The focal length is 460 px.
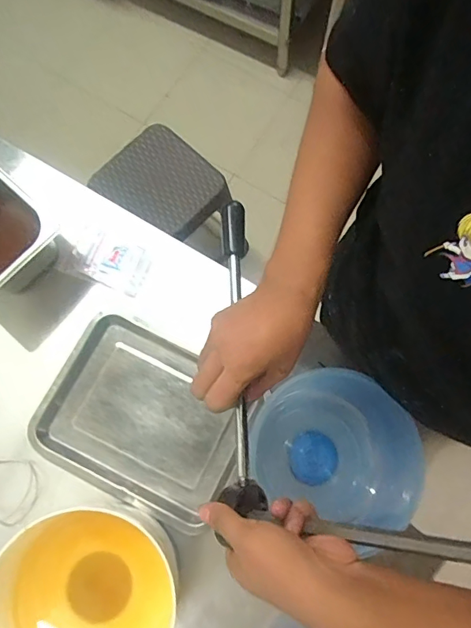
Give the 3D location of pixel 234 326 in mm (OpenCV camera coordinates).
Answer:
(0, 11, 414)

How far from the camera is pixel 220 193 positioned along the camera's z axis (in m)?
1.17

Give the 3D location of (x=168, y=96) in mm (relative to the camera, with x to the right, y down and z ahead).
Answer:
(-247, -807, 1709)

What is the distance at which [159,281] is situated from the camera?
744 mm

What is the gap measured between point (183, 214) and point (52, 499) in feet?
2.31

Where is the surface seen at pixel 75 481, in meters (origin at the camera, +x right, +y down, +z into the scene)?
(-0.230, 0.242, 0.677)

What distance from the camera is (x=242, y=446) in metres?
0.43

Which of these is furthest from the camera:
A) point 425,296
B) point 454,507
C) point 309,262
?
point 454,507

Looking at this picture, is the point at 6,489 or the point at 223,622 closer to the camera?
the point at 223,622

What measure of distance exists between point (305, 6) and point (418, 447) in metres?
1.38

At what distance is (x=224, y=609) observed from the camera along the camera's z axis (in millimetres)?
628

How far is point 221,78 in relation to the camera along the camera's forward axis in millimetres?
1556

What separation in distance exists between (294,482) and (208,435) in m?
0.15

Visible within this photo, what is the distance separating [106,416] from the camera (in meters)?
0.70

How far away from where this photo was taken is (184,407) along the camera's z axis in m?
0.71

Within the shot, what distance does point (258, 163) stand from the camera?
1536mm

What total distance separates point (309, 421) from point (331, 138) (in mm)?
407

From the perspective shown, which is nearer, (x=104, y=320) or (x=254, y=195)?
(x=104, y=320)

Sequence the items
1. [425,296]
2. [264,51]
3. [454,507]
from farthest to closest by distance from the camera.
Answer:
[264,51]
[454,507]
[425,296]

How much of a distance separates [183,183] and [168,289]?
48.7 cm

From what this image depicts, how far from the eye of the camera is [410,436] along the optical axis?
572 millimetres

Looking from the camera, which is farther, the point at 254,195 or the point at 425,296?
the point at 254,195

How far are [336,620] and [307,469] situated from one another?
370 millimetres
